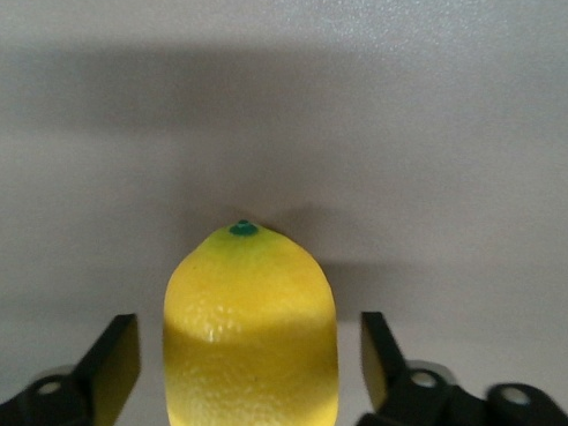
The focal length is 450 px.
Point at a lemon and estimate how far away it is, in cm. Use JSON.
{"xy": [248, 309], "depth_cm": 11.8}
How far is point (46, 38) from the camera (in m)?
0.153
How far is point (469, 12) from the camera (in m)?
0.146
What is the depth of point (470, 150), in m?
0.159
